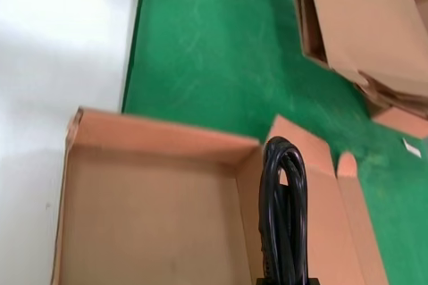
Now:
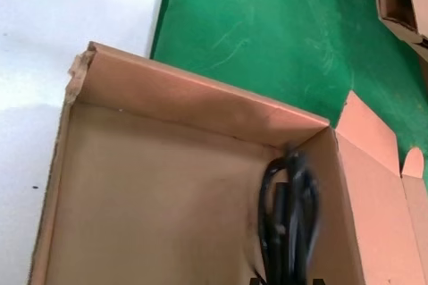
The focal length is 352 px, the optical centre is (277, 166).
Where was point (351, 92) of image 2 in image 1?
[279, 115]
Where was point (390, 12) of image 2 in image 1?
[312, 48]
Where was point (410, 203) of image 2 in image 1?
[345, 198]
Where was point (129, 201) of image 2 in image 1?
[113, 211]
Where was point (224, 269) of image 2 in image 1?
[186, 255]
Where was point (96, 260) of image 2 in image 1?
[94, 252]
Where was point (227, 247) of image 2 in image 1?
[188, 239]
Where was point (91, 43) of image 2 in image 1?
[79, 107]
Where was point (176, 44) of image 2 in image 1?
[141, 93]
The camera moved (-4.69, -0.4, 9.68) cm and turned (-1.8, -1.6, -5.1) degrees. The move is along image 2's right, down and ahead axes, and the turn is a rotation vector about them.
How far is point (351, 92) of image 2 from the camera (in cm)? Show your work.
Same point in image 1: (279, 115)
Lens distortion: small
Without the rotation = (279, 115) rotated by (1.8, 1.6, 5.1) degrees = (294, 104)
Disparity in x = 294 - 351 = -57 px
Pixels from centre = 294 - 277 = 17 px
Depth = (focal length * move right - pixels from centre * move ahead) / disparity = (352 * (-4.69) - 17 * 9.68) / (-57) = (-1650.88 - 164.56) / (-57) = -1815.44 / (-57) = 31.8 cm
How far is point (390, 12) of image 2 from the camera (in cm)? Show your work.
Same point in image 1: (312, 48)
Lens distortion: small
Without the rotation = (312, 48) rotated by (1.8, 1.6, 5.1) degrees = (333, 39)
Disparity in x = 333 - 390 = -57 px
Pixels from centre = 333 - 277 = 56 px
Depth = (focal length * move right - pixels from centre * move ahead) / disparity = (352 * (-4.69) - 56 * 9.68) / (-57) = (-1650.88 - 542.08) / (-57) = -2192.96 / (-57) = 38.5 cm
